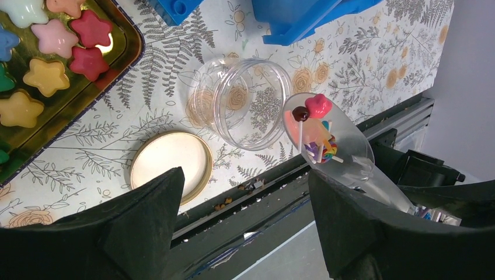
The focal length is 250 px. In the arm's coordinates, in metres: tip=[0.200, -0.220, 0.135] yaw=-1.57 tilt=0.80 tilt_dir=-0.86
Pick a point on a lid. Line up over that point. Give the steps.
Lid: pixel (172, 150)
Spot straight below the gripper: (166, 123)
Offset right in the image: about 0.002 m
Offset up in the image: about -0.028 m
Image right, in the arm's axes = (cos(yaw), sin(yaw)) = (cos(-1.57), sin(-1.57)) = (0.001, -1.000)
Image up, in the arm's axes = (-sin(yaw), cos(yaw)) = (1.000, 0.001)
Move = offset right * image right + offset up * image up = 0.002 * (0.001, -1.000) + (-0.028) * (1.000, 0.001) = (-0.028, -0.002) m
Target = tip + move = (0.200, -0.220) + (-0.028, -0.002) = (0.172, -0.222) m
Length of the move = sqrt((-0.028)^2 + (-0.002)^2) = 0.028 m
Lined up before the move (within 0.02 m)? 0.028 >= 0.02, so no
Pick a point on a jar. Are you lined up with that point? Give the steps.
Jar: pixel (239, 94)
Spot straight below the gripper: (166, 123)
Offset right in the image: about 0.086 m
Offset up in the image: about 0.018 m
Image right, in the arm's axes = (cos(yaw), sin(yaw)) = (cos(-1.57), sin(-1.57)) = (0.001, -1.000)
Image up, in the arm's axes = (-sin(yaw), cos(yaw)) = (1.000, 0.001)
Move = offset right * image right + offset up * image up = 0.086 * (0.001, -1.000) + 0.018 * (1.000, 0.001) = (0.018, -0.086) m
Target = tip + move = (0.200, -0.220) + (0.018, -0.086) = (0.218, -0.306) m
Length of the move = sqrt(0.018^2 + (-0.086)^2) = 0.088 m
Lined up (within 0.02 m)? 0.088 >= 0.02, so no
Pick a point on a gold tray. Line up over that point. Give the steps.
Gold tray: pixel (23, 141)
Spot straight below the gripper: (166, 123)
Offset right in the image: about -0.105 m
Offset up in the image: about 0.008 m (measured parallel to the ground, though from here the point appears below the landing spot)
Image right, in the arm's axes = (cos(yaw), sin(yaw)) = (cos(-1.57), sin(-1.57)) = (0.001, -1.000)
Image up, in the arm's axes = (-sin(yaw), cos(yaw)) = (1.000, 0.001)
Move = offset right * image right + offset up * image up = -0.105 * (0.001, -1.000) + 0.008 * (1.000, 0.001) = (0.008, 0.105) m
Target = tip + move = (0.200, -0.220) + (0.008, 0.105) = (0.208, -0.115) m
Length of the move = sqrt(0.008^2 + 0.105^2) = 0.105 m
Lined up before the move (within 0.02 m)? 0.105 >= 0.02, so no
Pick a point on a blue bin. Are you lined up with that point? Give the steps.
Blue bin: pixel (294, 17)
Spot straight below the gripper: (166, 123)
Offset right in the image: about 0.096 m
Offset up in the image: about 0.093 m
Image right, in the arm's axes = (cos(yaw), sin(yaw)) = (cos(-1.57), sin(-1.57)) = (0.001, -1.000)
Image up, in the arm's axes = (-sin(yaw), cos(yaw)) = (1.000, 0.001)
Move = offset right * image right + offset up * image up = 0.096 * (0.001, -1.000) + 0.093 * (1.000, 0.001) = (0.093, -0.096) m
Target = tip + move = (0.200, -0.220) + (0.093, -0.096) = (0.293, -0.316) m
Length of the move = sqrt(0.093^2 + (-0.096)^2) = 0.134 m
Lined up (within 0.02 m)? 0.134 >= 0.02, so no
